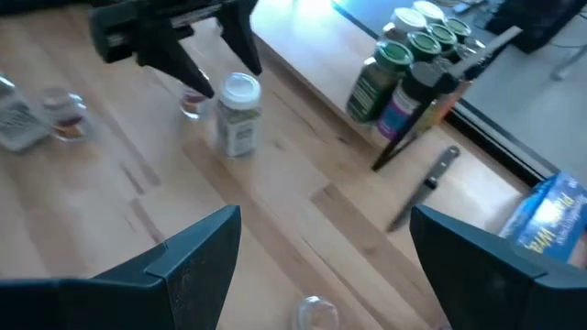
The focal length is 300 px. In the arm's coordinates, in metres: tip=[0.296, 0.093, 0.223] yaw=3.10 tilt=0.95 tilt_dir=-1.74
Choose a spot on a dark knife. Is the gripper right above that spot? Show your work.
Dark knife: pixel (428, 184)
Where the gripper would land: (267, 308)
Gap right in the picture ≈ 0.226 m
Gap up in the picture ≈ 0.173 m
Picture right, in the arm's axes = (cos(yaw), sin(yaw)) = (cos(3.10), sin(3.10)) = (-0.999, 0.042)
Picture up, in the arm's axes = (-sin(yaw), cos(yaw)) = (-0.042, -0.999)
Move = gap right × picture right + gap up × picture up = 0.226 × (-0.999, 0.042) + 0.173 × (-0.042, -0.999) = (-0.233, -0.163) m
Target = tip + move = (0.296, 0.093) + (-0.233, -0.163) = (0.063, -0.070) m
Length of the move = √((-0.233)² + (-0.163)²) = 0.284 m
Lined up (within 0.02 m)? 0.284 ≥ 0.02, so no
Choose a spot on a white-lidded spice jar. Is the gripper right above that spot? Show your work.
White-lidded spice jar: pixel (239, 102)
Where the gripper would land: (267, 308)
Gap right in the picture ≈ -0.051 m
Gap up in the picture ≈ 0.186 m
Picture right, in the arm's axes = (cos(yaw), sin(yaw)) = (cos(3.10), sin(3.10)) = (-0.999, 0.042)
Picture up, in the arm's axes = (-sin(yaw), cos(yaw)) = (-0.042, -0.999)
Move = gap right × picture right + gap up × picture up = -0.051 × (-0.999, 0.042) + 0.186 × (-0.042, -0.999) = (0.043, -0.188) m
Target = tip + move = (0.296, 0.093) + (0.043, -0.188) = (0.339, -0.095) m
Length of the move = √(0.043² + (-0.188)²) = 0.193 m
Lined up (within 0.02 m)? 0.193 ≥ 0.02, so no
